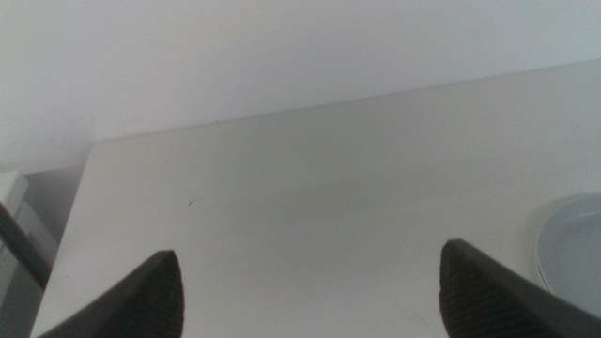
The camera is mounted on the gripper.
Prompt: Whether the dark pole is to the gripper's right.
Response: no

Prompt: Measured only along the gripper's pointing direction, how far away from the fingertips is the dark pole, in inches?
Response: 9.9 in

